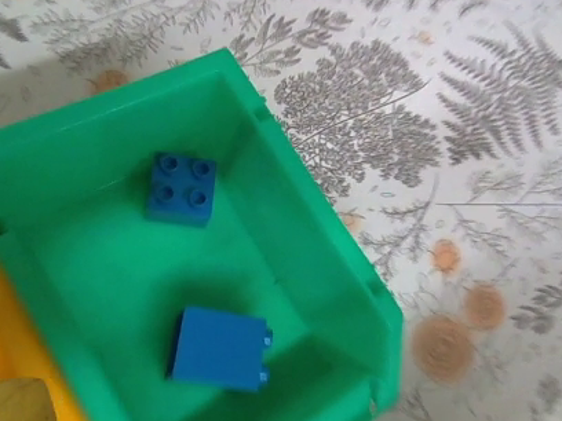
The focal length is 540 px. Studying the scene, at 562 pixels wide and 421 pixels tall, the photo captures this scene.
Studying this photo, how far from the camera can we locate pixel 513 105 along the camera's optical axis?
1.267 feet

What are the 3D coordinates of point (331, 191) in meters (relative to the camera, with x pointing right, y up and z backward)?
(0.030, 0.011, -0.320)

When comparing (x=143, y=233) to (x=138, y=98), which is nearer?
(x=138, y=98)

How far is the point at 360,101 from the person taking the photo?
13.68 inches

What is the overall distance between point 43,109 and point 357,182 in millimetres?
180

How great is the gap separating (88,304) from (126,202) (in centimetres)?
5.4

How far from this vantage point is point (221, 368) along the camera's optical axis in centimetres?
23.8

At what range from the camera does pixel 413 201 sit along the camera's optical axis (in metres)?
0.34

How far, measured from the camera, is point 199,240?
0.29m

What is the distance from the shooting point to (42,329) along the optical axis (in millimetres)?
183

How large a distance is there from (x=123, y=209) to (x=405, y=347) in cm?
17.2

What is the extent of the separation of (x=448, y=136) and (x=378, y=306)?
0.18 meters

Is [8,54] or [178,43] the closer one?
[8,54]

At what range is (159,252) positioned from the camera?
0.911 feet

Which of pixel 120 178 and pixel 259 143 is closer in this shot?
pixel 259 143

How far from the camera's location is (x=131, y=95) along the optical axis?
0.22 meters

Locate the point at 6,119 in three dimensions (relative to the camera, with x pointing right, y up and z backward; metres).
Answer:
(-0.141, 0.047, -0.280)

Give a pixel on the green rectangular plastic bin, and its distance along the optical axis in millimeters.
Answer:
(321, 233), 227 millimeters
